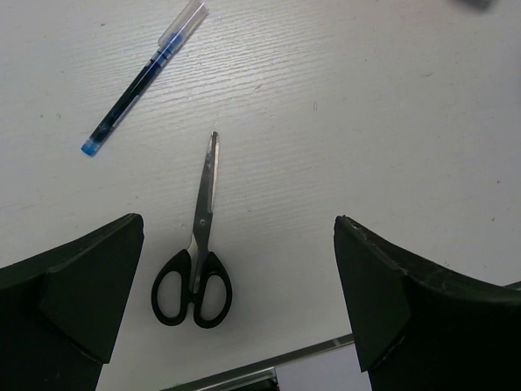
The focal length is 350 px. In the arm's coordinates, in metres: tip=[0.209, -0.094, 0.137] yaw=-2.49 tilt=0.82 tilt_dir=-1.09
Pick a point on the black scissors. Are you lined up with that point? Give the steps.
Black scissors: pixel (207, 264)
Spot straight below the gripper: (215, 192)
Offset right in the image ~ -0.007 m
Offset up in the image ~ -0.057 m
Image right, in the arm's axes = (cos(yaw), sin(yaw)) = (cos(-2.49), sin(-2.49)) = (-0.795, -0.606)
Image up, in the arm's axes = (-sin(yaw), cos(yaw)) = (0.606, -0.795)
Move = offset right * image right + offset up * image up = -0.007 * (-0.795, -0.606) + (-0.057) * (0.606, -0.795) = (-0.029, 0.050) m
New position = tip + move = (0.209, -0.094) + (-0.029, 0.050) = (0.180, -0.044) m
Length of the move = sqrt((-0.029)**2 + 0.050**2) = 0.058 m
Lined up (within 0.02 m)? 0.058 >= 0.02, so no
